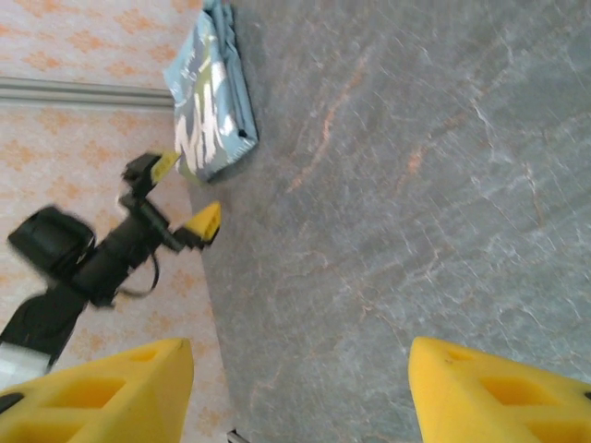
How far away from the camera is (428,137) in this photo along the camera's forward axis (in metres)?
0.273

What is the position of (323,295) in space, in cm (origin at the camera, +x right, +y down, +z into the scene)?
(2.7, 8.7, 40.6)

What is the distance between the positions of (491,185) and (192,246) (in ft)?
1.295

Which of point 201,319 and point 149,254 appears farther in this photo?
point 201,319

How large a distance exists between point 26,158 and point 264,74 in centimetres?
50.0

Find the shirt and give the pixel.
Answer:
(211, 101)

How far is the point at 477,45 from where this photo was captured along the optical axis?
0.767 feet

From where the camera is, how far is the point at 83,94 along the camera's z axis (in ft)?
2.295

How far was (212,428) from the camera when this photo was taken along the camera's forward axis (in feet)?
2.299

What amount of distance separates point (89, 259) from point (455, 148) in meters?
0.412

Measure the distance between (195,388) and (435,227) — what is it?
61.3 centimetres

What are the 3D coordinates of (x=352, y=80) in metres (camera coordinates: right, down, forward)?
(0.048, -0.126, 0.329)

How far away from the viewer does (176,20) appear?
0.580m

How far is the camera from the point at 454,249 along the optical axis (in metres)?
0.266

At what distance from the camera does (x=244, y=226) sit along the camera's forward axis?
54.7cm

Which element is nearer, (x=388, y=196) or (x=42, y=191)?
(x=388, y=196)

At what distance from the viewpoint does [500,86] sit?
22.6 cm

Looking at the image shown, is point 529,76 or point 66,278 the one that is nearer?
point 529,76
